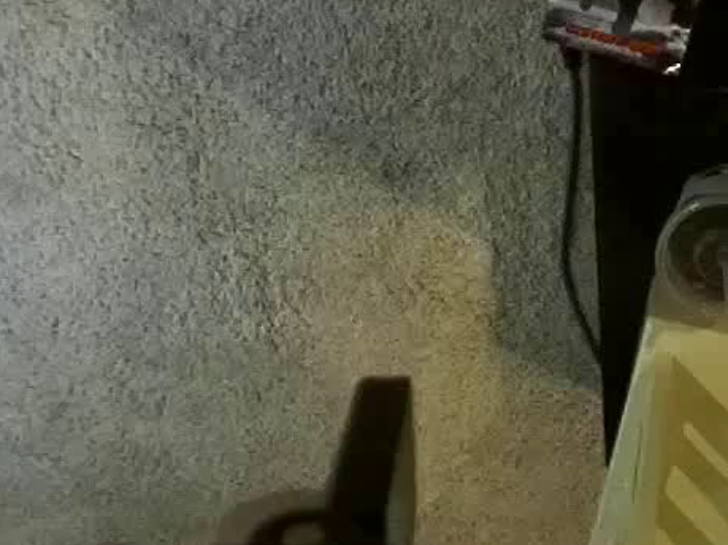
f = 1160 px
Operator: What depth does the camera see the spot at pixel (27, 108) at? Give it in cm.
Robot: approx. 154.4 cm
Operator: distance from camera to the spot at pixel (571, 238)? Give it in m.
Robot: approx. 1.394 m
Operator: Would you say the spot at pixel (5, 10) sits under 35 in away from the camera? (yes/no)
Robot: no
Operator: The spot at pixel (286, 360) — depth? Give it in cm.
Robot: approx. 158.4 cm
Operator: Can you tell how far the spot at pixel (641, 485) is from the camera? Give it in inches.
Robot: approx. 34.5 in
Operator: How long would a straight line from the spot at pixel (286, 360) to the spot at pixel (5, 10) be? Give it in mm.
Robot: approx. 559 mm
